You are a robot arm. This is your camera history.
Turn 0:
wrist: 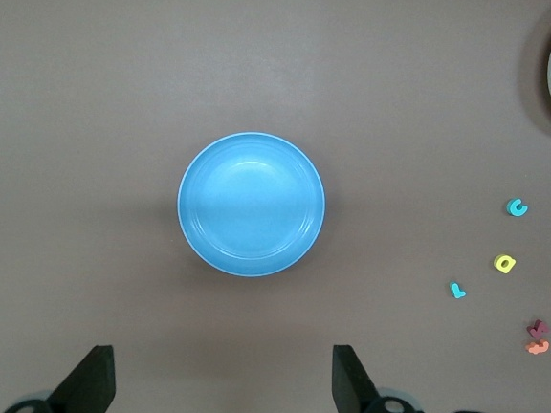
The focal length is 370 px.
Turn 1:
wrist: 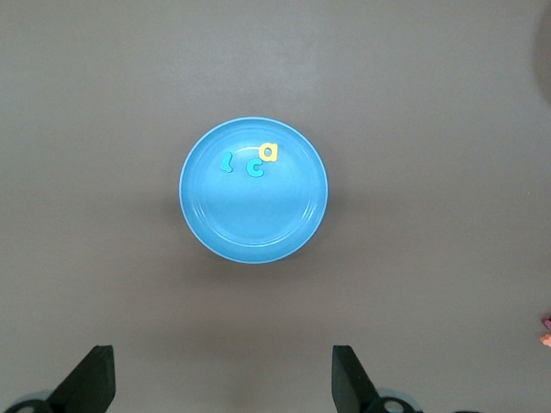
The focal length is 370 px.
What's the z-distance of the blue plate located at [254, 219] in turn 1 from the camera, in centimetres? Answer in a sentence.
The camera's distance to the blue plate located at [254, 219] in turn 1 comes out to 52.1 centimeters.
